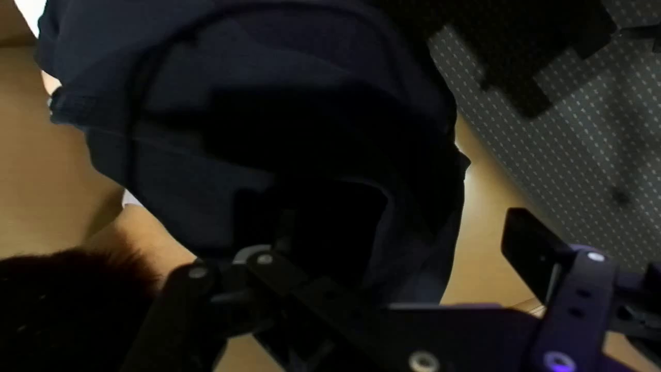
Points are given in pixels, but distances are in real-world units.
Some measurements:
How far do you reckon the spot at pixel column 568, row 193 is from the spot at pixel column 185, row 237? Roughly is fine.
Close to 127 cm.

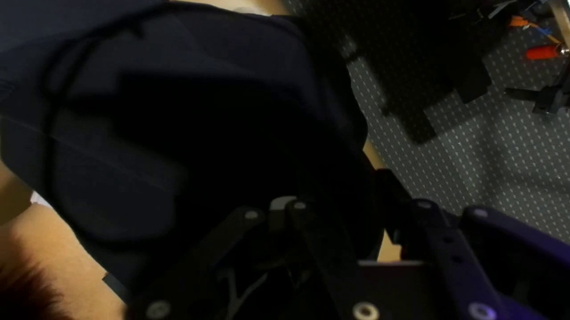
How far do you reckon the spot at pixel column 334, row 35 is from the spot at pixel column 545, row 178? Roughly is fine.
Close to 90 cm.

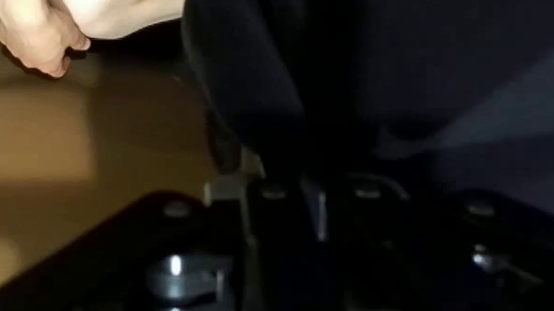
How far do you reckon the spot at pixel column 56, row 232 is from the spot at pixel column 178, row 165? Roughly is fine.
Close to 15 cm.

